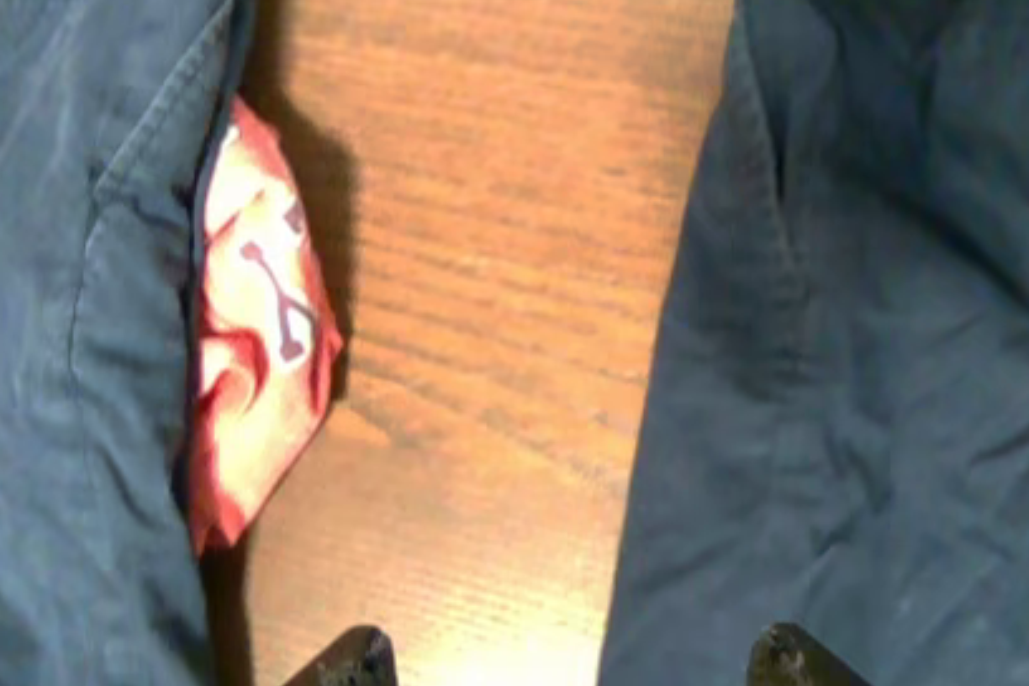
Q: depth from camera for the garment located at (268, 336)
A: It's 26.3 cm away.
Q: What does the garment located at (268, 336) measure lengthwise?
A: Best guess, 12.6 cm.
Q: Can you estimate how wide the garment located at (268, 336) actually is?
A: Close to 4.2 cm.
